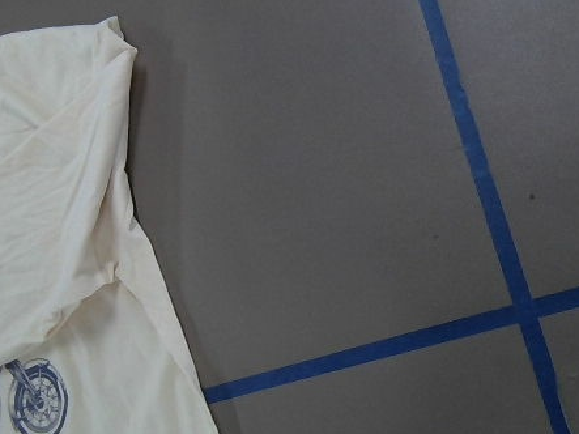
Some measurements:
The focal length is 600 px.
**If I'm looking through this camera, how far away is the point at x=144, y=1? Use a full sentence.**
From the look of it, the point at x=144, y=1 is 0.434 m from the camera.

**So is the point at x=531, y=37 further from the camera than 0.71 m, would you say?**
Nope.

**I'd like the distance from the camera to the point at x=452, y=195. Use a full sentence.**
From where the picture was taken, the point at x=452, y=195 is about 0.332 m away.

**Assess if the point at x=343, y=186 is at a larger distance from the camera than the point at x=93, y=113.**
Nope.

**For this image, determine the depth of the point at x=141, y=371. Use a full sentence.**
Relative to the camera, the point at x=141, y=371 sits at a depth of 0.384 m.

